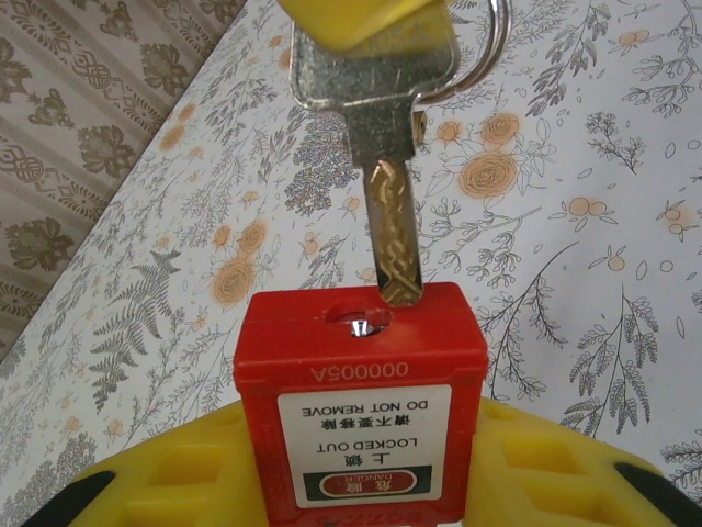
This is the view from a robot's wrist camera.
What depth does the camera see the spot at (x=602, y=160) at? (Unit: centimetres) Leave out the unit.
26.4

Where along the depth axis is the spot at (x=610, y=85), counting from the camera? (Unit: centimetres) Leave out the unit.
28.5

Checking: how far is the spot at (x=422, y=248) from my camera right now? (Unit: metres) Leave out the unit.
0.294

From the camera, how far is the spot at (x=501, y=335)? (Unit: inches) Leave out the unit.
9.6

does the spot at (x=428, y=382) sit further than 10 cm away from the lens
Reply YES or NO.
NO

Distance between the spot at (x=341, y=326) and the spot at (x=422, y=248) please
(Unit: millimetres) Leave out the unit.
231

